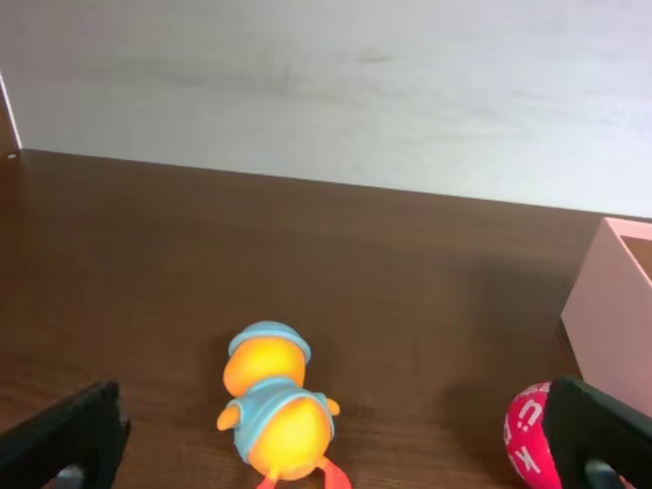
Give me the range from the camera to the point at 59,61. In cm, please.
Around 66.3 centimeters.

From the camera, how far is the point at 194,105, in cm?
Around 65.7 centimeters.

I'd like to know which is nearer the camera: the point at 21,303 or the point at 576,429.
The point at 576,429.

